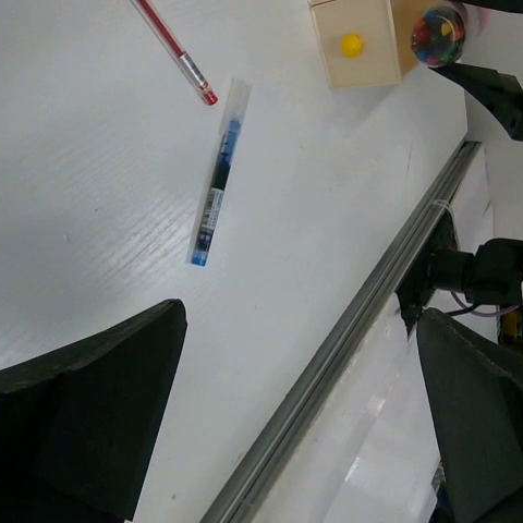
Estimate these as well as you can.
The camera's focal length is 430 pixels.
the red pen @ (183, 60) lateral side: Left
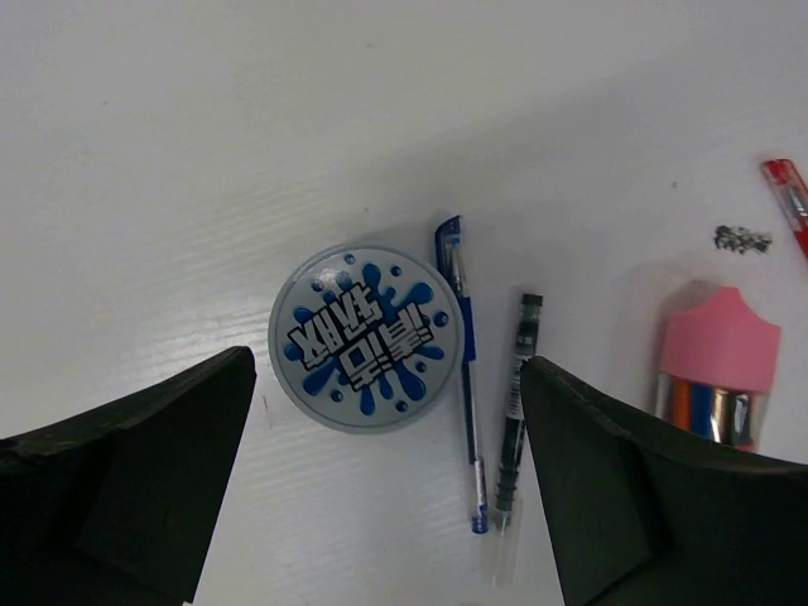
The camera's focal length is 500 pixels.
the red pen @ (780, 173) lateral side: Right
